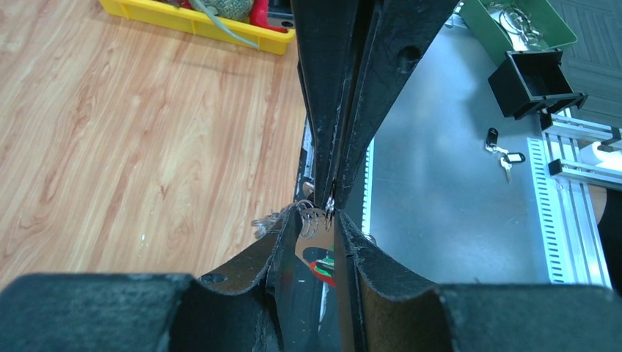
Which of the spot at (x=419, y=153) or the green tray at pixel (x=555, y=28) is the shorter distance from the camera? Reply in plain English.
Of the spot at (x=419, y=153) and the green tray at pixel (x=555, y=28), the shallower in depth is the spot at (x=419, y=153).
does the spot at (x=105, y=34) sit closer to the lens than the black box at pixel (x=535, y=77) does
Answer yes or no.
yes
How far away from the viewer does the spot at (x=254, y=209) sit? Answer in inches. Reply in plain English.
The distance from the camera to the spot at (x=254, y=209) is 20.0 inches.
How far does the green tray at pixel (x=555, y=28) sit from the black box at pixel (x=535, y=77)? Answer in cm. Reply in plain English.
Measured in 3D, the distance from the black box at pixel (x=535, y=77) to the green tray at pixel (x=555, y=28) is 13.8 centimetres.
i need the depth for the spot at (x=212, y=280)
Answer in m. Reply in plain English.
Relative to the camera, the spot at (x=212, y=280) sits at a depth of 0.072 metres.
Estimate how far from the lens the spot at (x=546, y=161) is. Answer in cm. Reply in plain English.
The z-distance from the camera to the spot at (x=546, y=161) is 65.2 centimetres.
